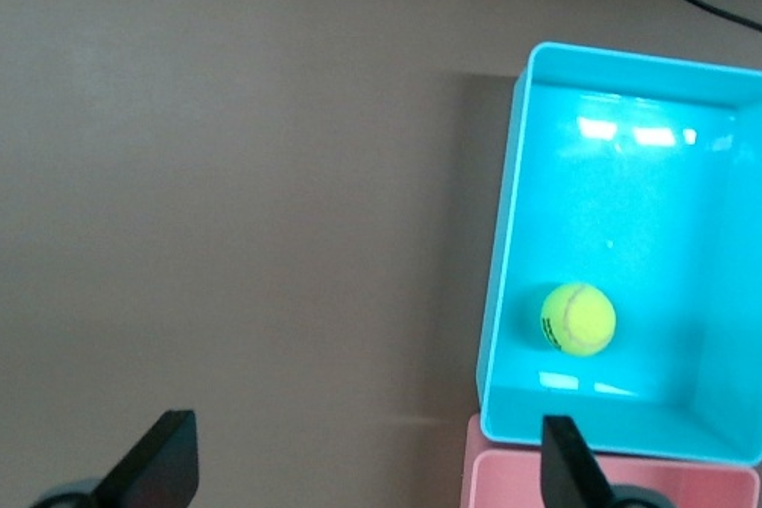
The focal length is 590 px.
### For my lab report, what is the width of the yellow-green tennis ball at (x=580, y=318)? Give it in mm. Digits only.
66

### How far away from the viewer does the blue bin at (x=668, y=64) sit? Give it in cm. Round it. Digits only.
46

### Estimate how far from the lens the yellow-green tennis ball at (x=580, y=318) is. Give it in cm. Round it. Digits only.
51

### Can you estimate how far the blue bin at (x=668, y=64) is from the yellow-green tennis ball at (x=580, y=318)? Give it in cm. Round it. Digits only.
22

